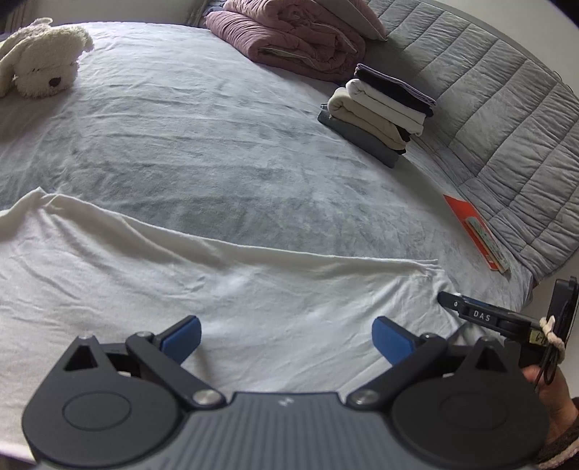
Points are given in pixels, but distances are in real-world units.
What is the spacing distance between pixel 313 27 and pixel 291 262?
985 millimetres

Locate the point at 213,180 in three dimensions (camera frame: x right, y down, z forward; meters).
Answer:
(-0.072, -0.075, 0.259)

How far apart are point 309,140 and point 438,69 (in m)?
0.781

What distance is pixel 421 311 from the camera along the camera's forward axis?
0.884 feet

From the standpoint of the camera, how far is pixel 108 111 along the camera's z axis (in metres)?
0.264

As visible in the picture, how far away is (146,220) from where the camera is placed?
197mm

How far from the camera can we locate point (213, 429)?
0.156 feet

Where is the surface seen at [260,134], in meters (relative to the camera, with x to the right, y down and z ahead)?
(-0.037, -0.179, 0.374)

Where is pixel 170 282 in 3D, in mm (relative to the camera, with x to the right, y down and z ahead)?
(-77, 19, 170)

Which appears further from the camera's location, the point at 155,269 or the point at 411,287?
the point at 411,287

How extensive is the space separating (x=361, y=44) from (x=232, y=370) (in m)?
1.229

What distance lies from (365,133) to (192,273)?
492 mm

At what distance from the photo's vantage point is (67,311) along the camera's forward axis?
0.395 ft

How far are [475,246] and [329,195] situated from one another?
1.346 feet

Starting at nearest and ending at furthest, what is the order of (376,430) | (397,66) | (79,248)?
(376,430) → (79,248) → (397,66)

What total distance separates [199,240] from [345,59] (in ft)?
3.596

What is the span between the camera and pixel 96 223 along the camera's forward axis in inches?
6.35

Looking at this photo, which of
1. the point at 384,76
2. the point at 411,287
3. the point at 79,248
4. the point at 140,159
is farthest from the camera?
the point at 384,76

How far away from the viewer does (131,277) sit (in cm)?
15.7

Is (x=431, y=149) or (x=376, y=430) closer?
(x=376, y=430)

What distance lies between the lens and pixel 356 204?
0.354 metres

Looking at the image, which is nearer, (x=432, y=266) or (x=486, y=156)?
(x=432, y=266)

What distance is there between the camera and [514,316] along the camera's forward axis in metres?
0.195
